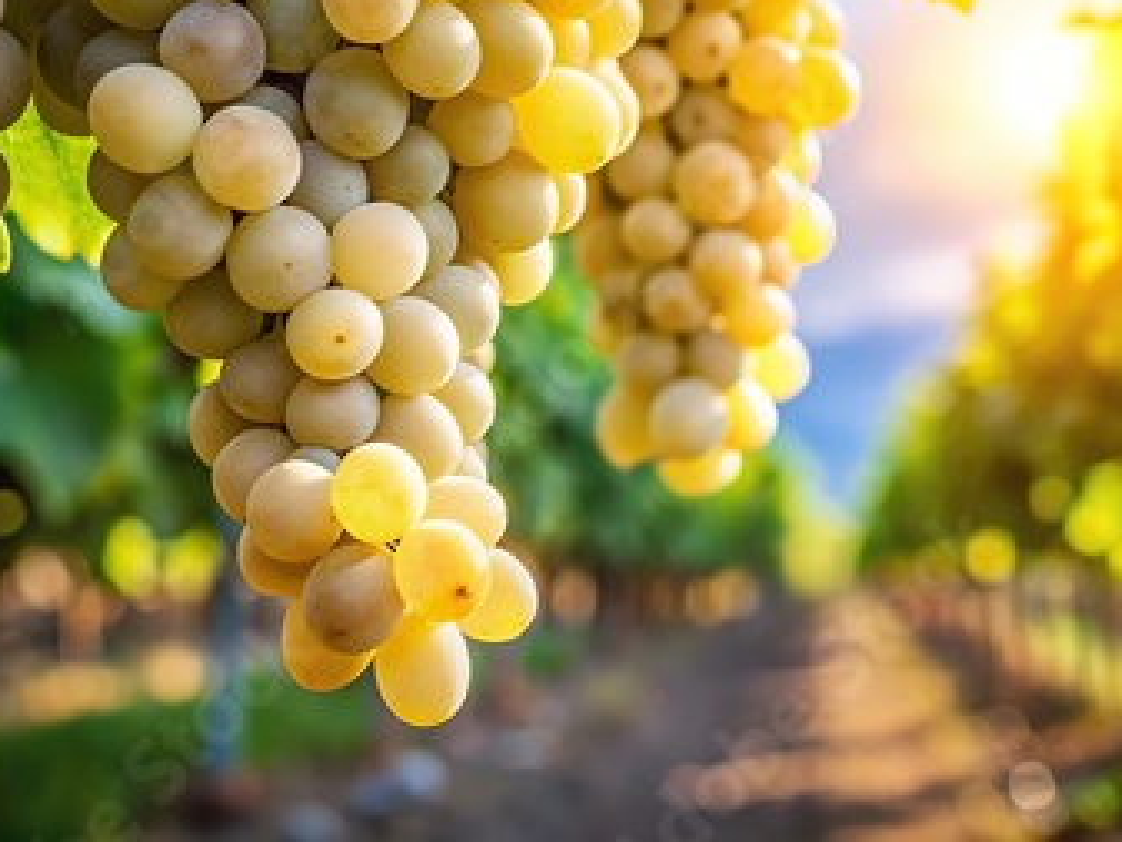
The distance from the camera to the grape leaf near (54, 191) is 38.1 centimetres.
